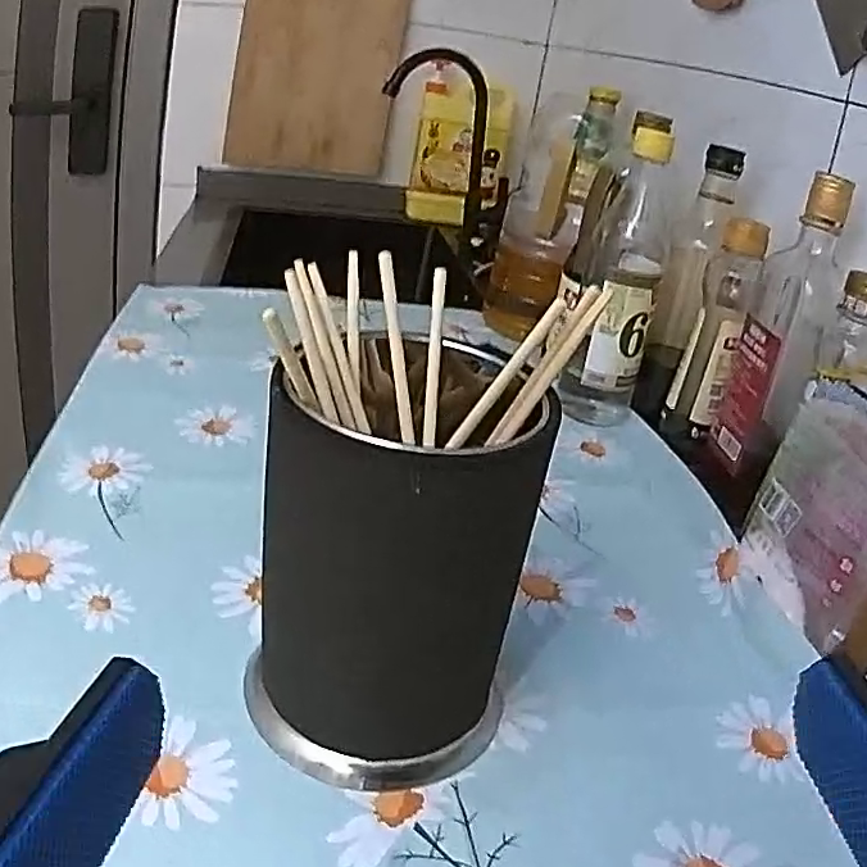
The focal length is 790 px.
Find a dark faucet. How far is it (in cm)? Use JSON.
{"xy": [440, 53], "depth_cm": 99.7}
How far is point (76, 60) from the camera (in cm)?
104.2
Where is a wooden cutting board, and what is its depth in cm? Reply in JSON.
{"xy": [326, 18], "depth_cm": 108.5}
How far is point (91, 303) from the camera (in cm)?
126.4
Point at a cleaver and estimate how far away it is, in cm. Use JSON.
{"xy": [861, 30], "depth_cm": 47.2}
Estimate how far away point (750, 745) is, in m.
0.371
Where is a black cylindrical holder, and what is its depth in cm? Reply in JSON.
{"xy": [390, 573], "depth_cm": 27.0}
